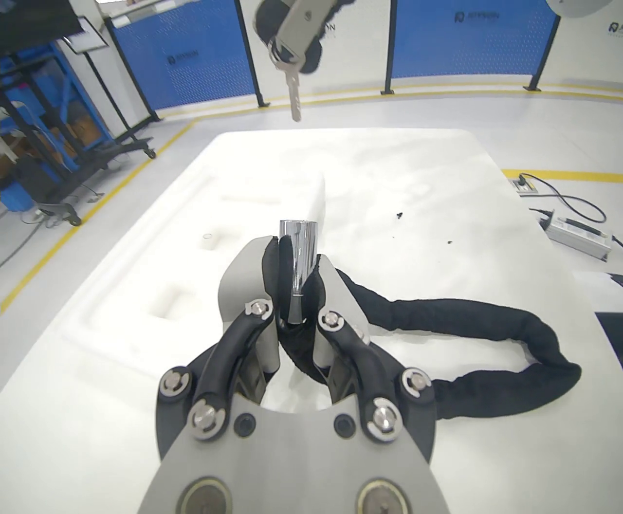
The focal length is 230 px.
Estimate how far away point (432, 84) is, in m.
2.318
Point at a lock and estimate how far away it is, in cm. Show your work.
Pixel: (298, 258)
Edges: (298, 220), (298, 322)
Span in pixels = 322 - 220 = 102 px
Physical span ≈ 5.0 cm
Depth = focal length * physical span / span in pixels = 230 * 5.0 / 102 = 11.3 cm
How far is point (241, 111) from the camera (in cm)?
276.5
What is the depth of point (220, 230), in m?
0.293
